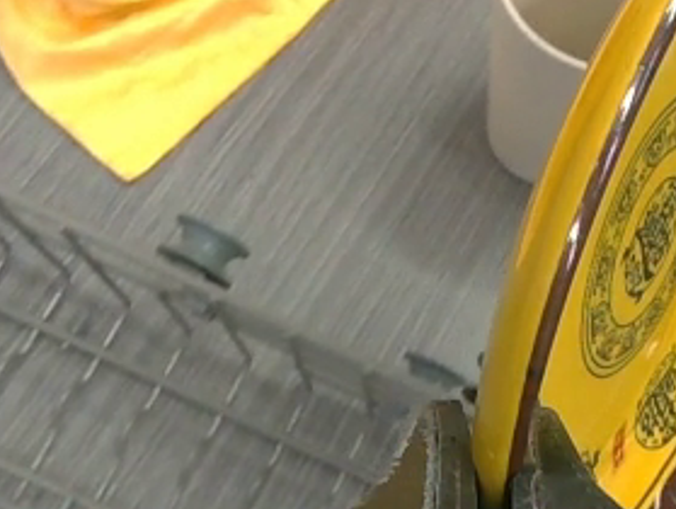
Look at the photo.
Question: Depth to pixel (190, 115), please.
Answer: approximately 47.4 cm

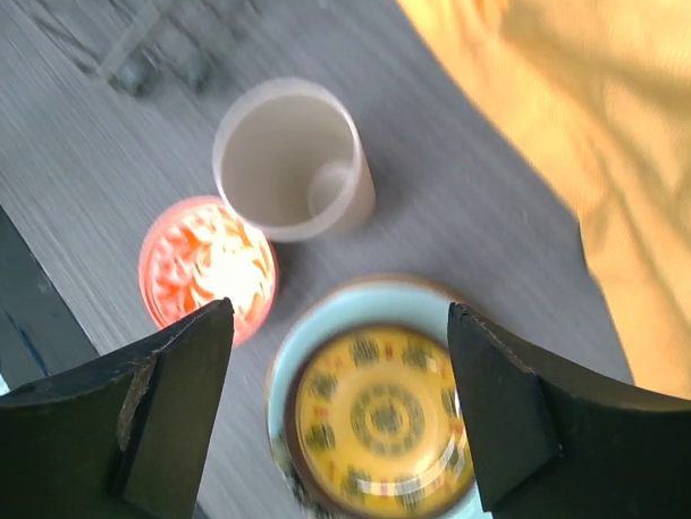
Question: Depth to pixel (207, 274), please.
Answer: approximately 38.1 cm

